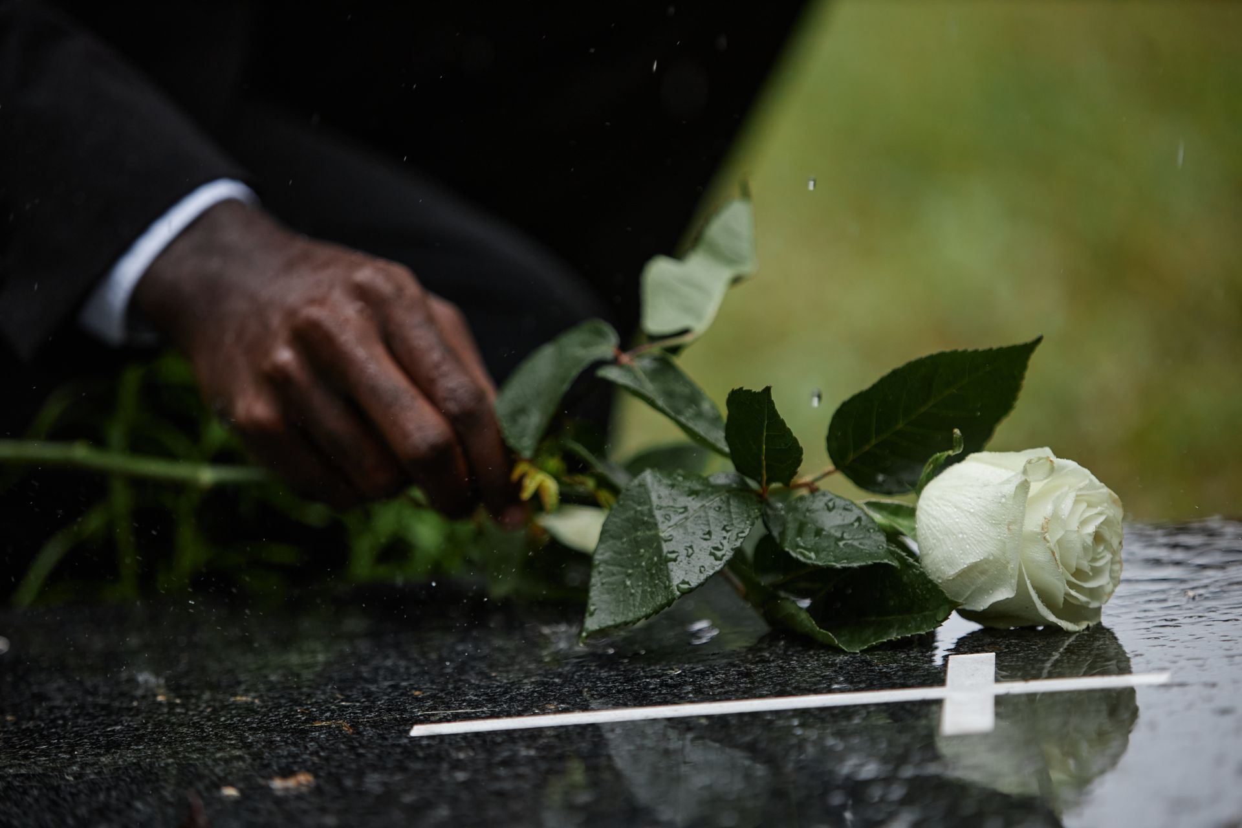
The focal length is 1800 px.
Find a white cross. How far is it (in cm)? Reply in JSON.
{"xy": [957, 697], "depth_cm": 48.6}
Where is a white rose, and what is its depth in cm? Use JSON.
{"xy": [1023, 537], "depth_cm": 51.2}
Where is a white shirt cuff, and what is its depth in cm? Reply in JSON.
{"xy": [143, 253], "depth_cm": 72.6}
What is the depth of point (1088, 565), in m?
0.519
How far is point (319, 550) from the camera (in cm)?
88.8
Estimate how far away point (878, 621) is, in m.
0.534
